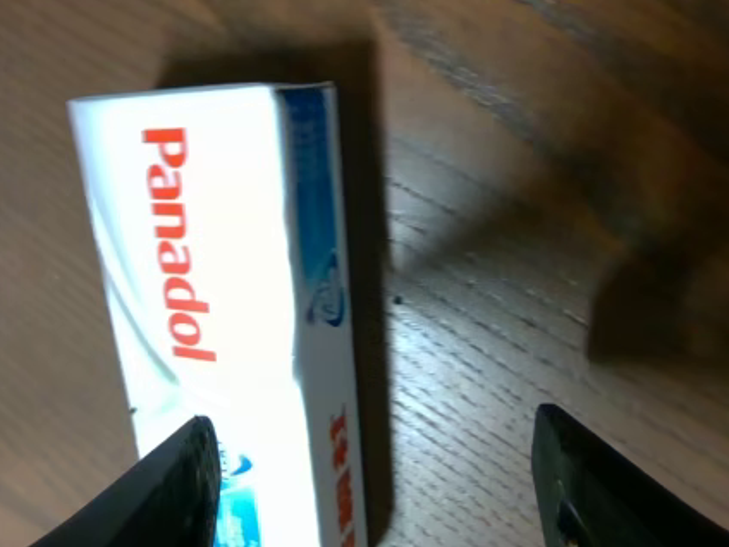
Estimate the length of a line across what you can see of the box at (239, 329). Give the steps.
Real size ≈ 5.4 cm
Edge pixels: (116, 339), (349, 321)
Apparent size = √((349 − 116)² + (339 − 321)²) = 234 px
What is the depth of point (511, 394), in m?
0.12
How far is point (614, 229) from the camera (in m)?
0.10
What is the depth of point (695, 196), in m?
0.09
